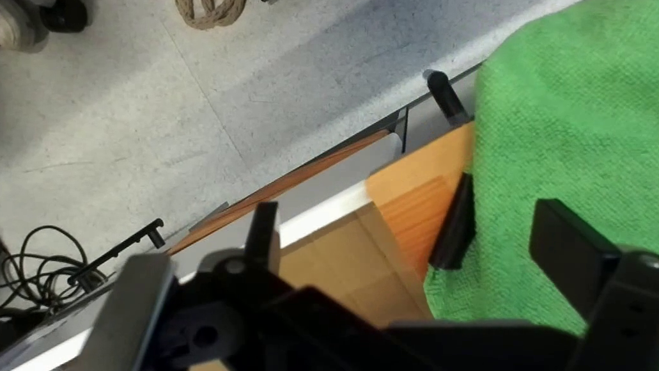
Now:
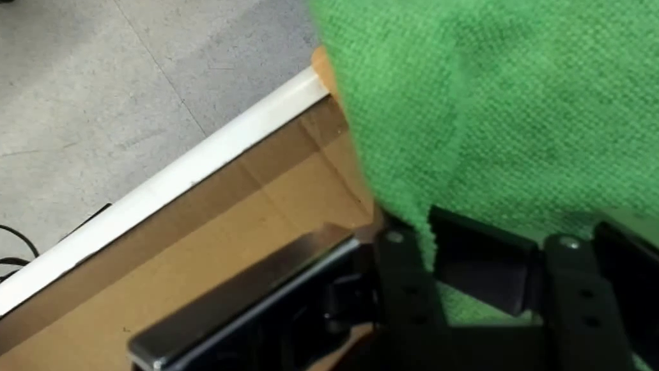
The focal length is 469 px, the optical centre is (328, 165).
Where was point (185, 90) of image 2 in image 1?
[227, 118]
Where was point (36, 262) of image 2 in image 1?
hidden
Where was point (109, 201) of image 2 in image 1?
[156, 215]
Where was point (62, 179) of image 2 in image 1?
[111, 189]
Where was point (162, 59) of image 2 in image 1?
[208, 89]
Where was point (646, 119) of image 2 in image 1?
hidden
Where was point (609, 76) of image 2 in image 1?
hidden
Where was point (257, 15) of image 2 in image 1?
[296, 57]
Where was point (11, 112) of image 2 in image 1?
[71, 127]
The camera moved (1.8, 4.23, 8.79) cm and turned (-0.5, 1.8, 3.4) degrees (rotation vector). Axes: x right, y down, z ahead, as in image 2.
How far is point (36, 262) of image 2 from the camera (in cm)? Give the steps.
In image 1: hidden, so can't triangulate
Depth by eye ≈ 23.6 cm
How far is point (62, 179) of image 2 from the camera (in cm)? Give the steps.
In image 1: (111, 189)
Lens distortion: small
With the camera's turn undone = (111, 189) rotated by (0.5, -1.8, -3.4) degrees = (95, 199)
Shift in x = 95 - 62 = 33 px
Pixels from centre = 95 - 328 = -233 px
Depth = (focal length · move right - pixels from centre · move ahead) / shift = (469 · 1.8 - (-233) · 8.79) / 33 = (844.2 - (-2048.07)) / 33 = 2892.27 / 33 = 87.6 cm
